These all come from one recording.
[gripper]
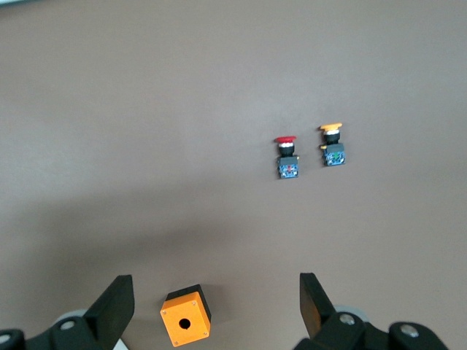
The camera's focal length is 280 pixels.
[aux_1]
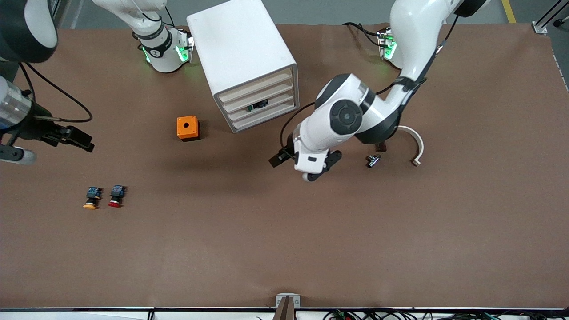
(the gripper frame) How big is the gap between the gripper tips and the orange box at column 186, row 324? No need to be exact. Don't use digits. four hundred thirty-two millimetres
